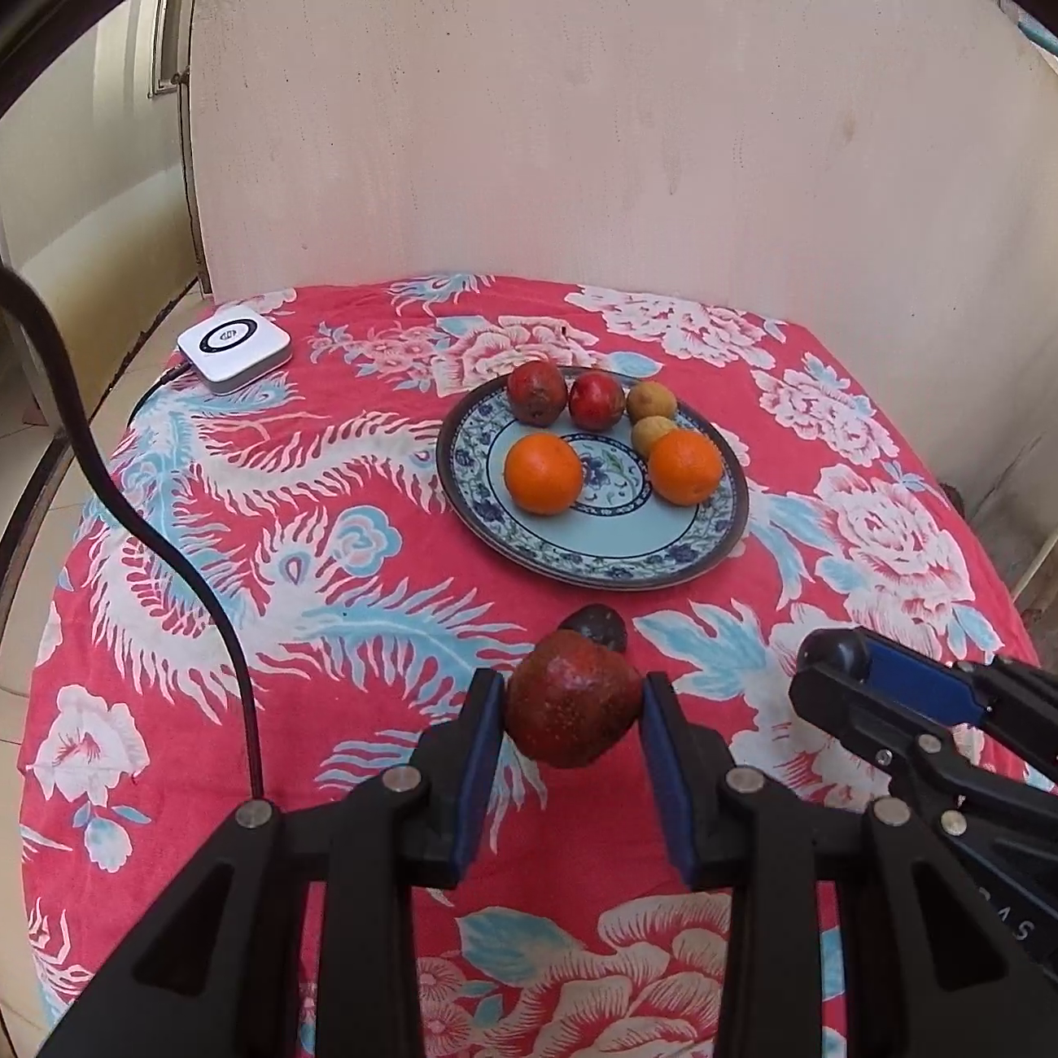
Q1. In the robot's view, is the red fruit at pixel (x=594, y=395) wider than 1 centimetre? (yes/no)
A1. Yes.

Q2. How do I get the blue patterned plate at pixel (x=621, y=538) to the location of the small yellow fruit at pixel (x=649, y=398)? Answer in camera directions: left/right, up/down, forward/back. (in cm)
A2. 1.9 right, 7.3 up, 3.0 forward

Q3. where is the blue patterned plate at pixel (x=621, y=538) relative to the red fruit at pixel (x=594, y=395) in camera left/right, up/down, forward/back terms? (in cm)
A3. 1.0 right, 7.1 down, 2.1 back

